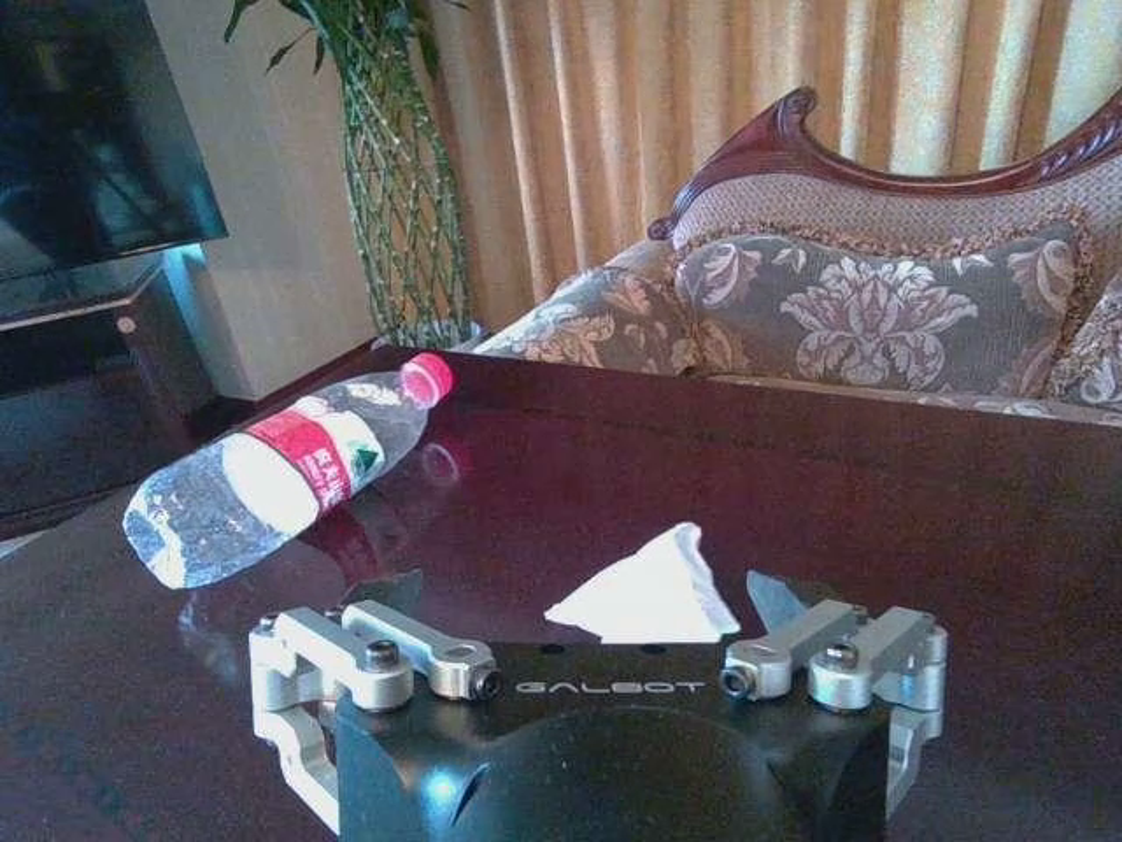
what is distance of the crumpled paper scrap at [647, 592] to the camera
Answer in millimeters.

266

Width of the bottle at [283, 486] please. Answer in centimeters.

6.1

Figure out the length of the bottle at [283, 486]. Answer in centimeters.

21.1

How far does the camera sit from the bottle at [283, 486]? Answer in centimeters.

34.4

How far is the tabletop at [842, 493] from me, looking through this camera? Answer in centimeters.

33.9

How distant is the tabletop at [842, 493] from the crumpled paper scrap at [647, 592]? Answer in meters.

0.132

